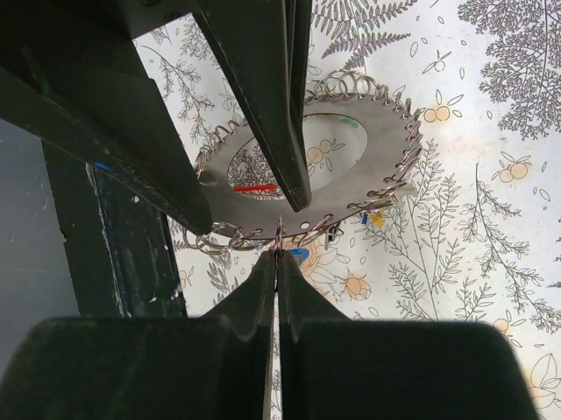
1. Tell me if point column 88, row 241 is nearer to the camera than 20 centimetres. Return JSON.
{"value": false}
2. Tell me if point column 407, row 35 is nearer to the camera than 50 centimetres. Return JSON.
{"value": true}
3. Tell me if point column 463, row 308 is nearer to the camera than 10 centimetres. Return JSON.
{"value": false}
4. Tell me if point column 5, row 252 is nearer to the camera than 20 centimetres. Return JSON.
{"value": false}
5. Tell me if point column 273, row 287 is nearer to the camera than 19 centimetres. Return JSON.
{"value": true}
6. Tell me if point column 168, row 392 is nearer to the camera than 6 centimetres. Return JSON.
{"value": true}
